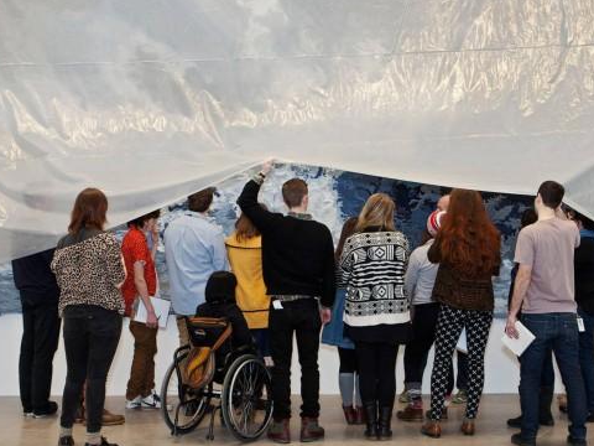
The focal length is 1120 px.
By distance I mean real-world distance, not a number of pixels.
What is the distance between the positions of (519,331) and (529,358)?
0.16m

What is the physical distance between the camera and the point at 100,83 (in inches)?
255

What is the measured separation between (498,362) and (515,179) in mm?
1485

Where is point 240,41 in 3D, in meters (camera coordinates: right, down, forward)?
(-0.33, -1.05, 6.49)

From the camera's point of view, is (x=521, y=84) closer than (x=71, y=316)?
No

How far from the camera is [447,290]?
5995mm

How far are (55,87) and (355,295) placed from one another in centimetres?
218

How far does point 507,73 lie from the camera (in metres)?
6.50

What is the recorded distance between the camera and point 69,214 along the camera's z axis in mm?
6437

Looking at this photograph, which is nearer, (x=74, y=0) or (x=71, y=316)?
(x=71, y=316)

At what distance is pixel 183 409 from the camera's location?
6.36 meters

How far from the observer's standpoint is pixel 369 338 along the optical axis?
18.9 ft

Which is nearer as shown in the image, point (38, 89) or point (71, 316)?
point (71, 316)

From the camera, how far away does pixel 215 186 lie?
7.23 meters

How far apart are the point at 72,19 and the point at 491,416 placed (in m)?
3.36

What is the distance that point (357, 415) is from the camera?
6381 mm

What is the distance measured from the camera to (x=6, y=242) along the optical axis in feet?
21.1

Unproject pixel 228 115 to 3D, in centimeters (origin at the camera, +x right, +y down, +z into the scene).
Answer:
(-40, -62, 646)

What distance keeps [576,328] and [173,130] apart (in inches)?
97.8

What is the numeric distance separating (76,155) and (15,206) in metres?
0.45

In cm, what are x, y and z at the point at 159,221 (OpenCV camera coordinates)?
(-91, -1, 737)
